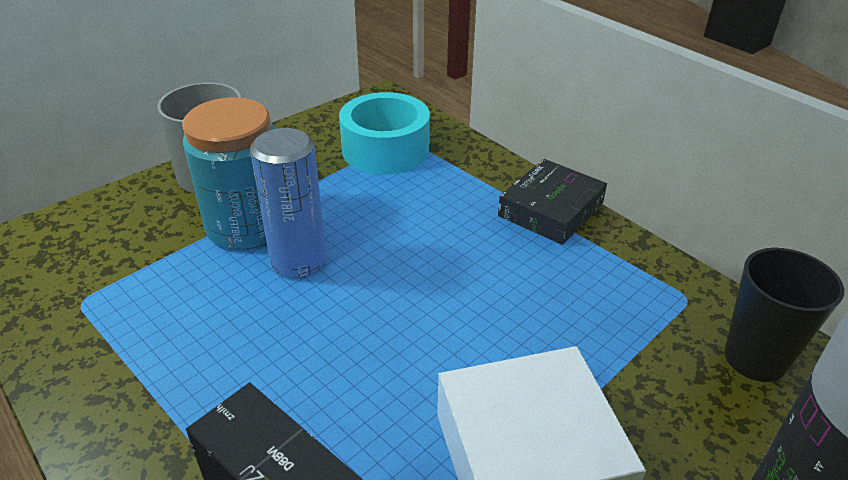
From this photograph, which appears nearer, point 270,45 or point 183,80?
point 183,80

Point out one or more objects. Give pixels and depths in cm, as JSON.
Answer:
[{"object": "box", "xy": [552, 200], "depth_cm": 69.9}, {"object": "can", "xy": [289, 201], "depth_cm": 58.8}]

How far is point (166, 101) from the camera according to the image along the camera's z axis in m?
0.736

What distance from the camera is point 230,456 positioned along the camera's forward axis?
12.31 inches

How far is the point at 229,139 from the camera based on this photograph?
60.0 cm

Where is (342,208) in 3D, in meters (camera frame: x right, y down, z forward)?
(-0.086, -0.033, 0.732)

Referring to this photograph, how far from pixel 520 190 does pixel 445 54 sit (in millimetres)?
2583

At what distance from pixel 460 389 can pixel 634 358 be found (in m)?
0.174

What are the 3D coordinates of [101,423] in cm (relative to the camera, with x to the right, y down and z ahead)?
(-24.3, 13.8, 52.5)

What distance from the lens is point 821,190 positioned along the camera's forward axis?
731mm

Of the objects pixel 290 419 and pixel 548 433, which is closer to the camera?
pixel 290 419

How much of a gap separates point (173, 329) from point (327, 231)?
0.179 metres

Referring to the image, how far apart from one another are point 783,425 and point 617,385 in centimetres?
16.2

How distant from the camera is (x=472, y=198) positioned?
29.41 inches

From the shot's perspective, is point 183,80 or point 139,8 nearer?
point 139,8

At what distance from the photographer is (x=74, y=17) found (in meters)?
0.740

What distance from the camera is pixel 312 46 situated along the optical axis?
3.139 ft

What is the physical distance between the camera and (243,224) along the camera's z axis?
0.654 meters
